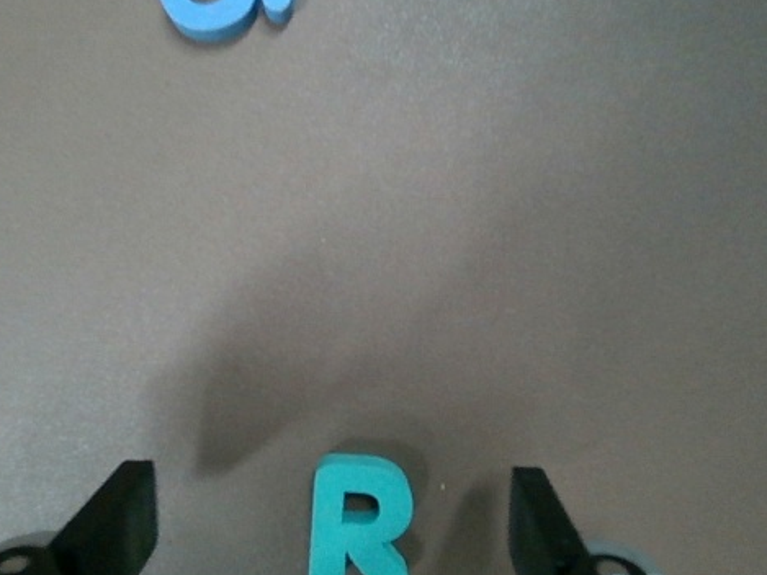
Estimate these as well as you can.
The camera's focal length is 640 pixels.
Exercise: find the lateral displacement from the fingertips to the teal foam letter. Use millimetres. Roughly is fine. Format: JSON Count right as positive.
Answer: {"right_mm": 6}
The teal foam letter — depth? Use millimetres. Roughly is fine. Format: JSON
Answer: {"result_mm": 160}
